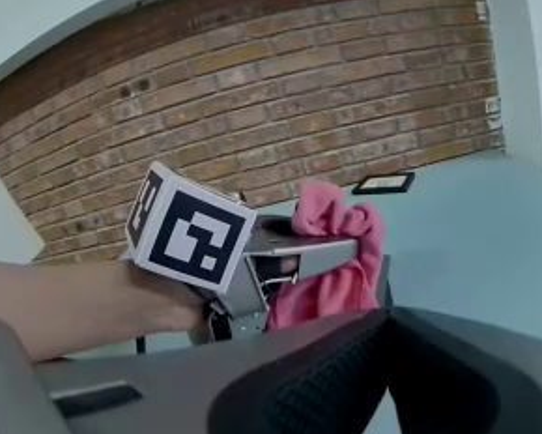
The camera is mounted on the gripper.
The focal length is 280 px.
Under 300mm from the camera, the surface at (329, 30)?
(A) No (B) Yes
-> A
Quick one: depth of the surface at (171, 231)?
(A) 59mm (B) 192mm (C) 88mm (D) 130mm
-> B
Does the surface at (458, 70) lie beyond 200mm of the camera?
(A) No (B) Yes
-> B
Q: distance between the surface at (445, 96) and the surface at (171, 231)?
(A) 77mm (B) 359mm (C) 166mm (D) 776mm
-> D
Quick one: depth of the surface at (363, 51)?
(A) 1251mm (B) 329mm (C) 641mm
-> C
Estimate how far from the lens the surface at (445, 96) is.
(A) 164mm (B) 634mm (C) 323mm
-> B
In this photo, does the surface at (298, 23) lie less than 1100mm from the point the shot was taken from?
(A) No (B) Yes
-> B
how far apart the surface at (298, 23) and the surface at (329, 30)
(A) 161mm (B) 26mm (C) 87mm (D) 47mm
-> C
